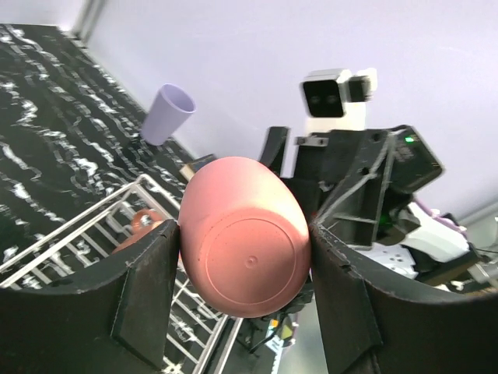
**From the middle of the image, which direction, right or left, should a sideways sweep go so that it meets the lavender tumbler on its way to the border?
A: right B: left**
B: left

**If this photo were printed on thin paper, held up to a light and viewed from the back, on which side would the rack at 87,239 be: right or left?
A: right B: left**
A: right

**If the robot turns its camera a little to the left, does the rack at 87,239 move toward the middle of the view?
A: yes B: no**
A: yes

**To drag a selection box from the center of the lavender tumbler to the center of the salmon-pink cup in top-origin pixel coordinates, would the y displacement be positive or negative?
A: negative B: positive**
B: positive

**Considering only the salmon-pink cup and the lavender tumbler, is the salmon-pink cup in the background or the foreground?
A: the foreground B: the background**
A: the foreground

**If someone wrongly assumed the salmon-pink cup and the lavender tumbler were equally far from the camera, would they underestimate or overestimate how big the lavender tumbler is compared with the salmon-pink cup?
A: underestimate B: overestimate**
A: underestimate

